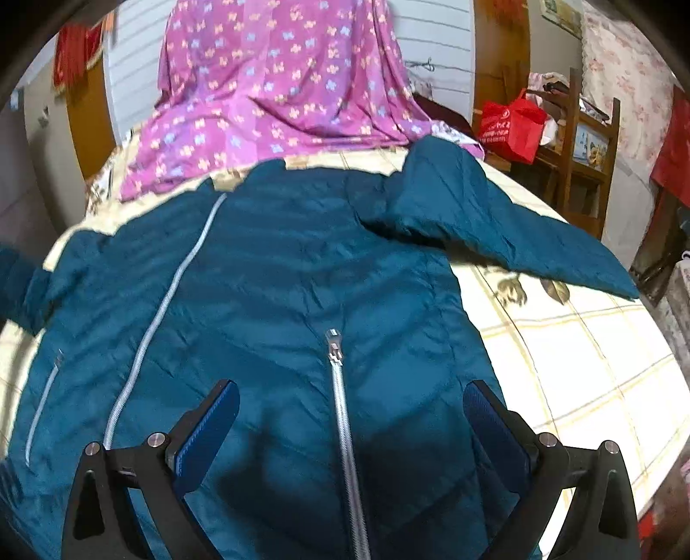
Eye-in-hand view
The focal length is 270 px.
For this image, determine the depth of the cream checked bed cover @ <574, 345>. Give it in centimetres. Around 17.7 centimetres.
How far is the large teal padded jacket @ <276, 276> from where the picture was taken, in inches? Around 9.6 inches.
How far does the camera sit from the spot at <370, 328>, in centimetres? Around 19.0 centimetres.
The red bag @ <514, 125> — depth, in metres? Around 0.779 metres.
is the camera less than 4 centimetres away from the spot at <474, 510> No.
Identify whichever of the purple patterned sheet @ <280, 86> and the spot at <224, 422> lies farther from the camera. The purple patterned sheet @ <280, 86>.
